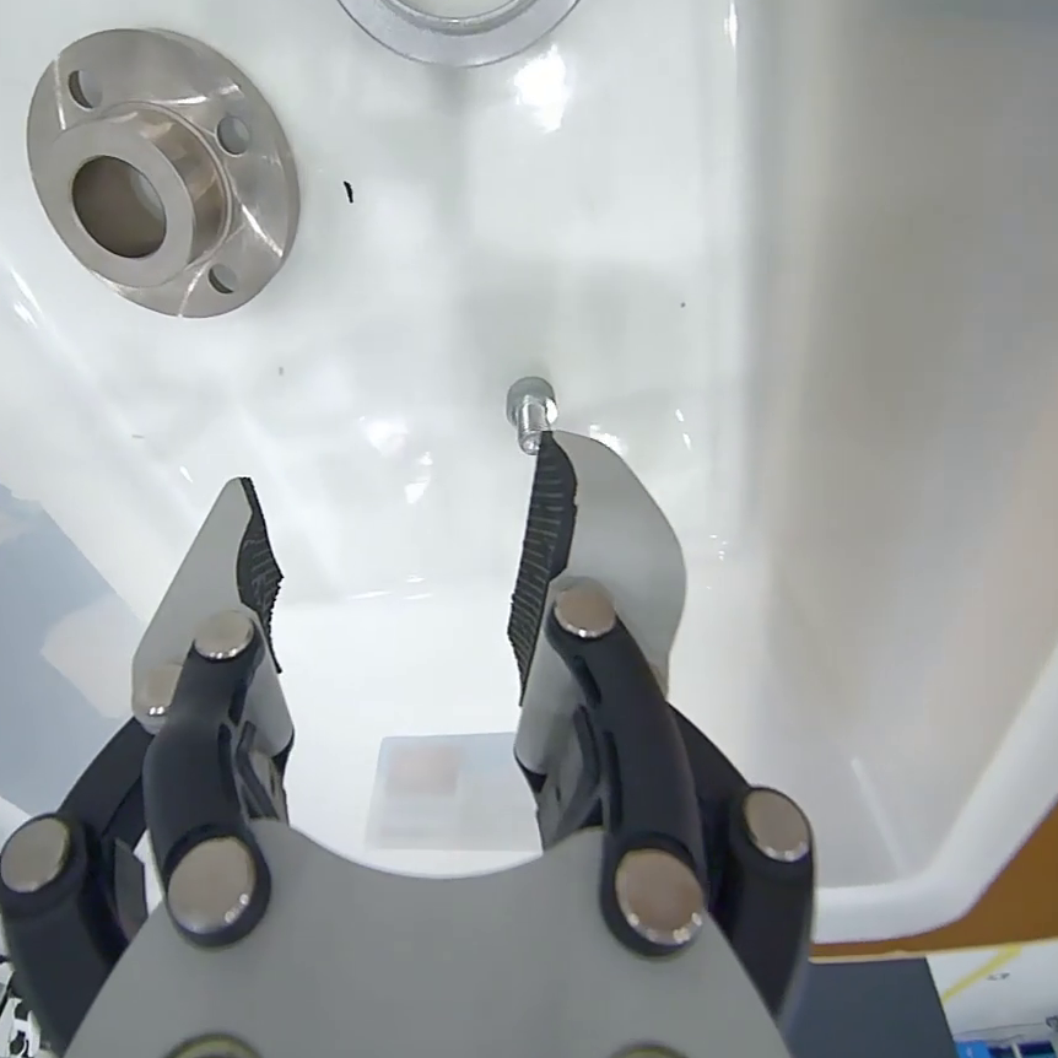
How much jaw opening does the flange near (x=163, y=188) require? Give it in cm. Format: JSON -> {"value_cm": 4.9}
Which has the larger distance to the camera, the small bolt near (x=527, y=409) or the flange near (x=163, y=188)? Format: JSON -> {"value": "small bolt"}
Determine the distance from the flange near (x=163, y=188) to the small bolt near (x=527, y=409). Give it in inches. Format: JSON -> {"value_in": 3.6}
